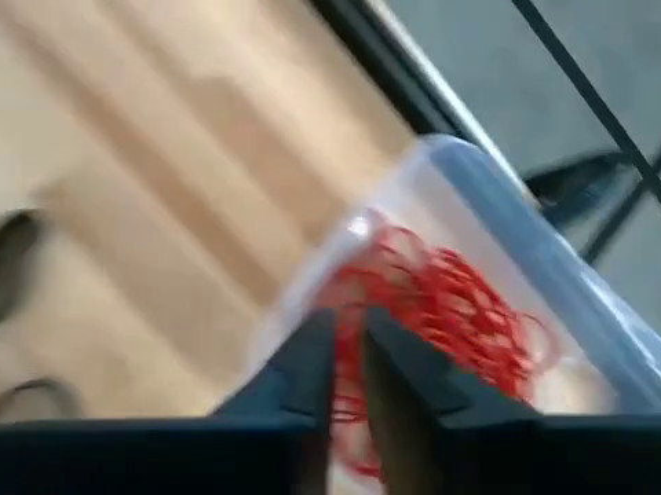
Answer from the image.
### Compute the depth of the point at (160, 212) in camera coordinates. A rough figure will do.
8 inches

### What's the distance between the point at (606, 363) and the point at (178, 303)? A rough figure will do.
10 inches

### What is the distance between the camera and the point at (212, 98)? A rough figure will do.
9 inches

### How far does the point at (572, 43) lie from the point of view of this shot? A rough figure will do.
63 inches

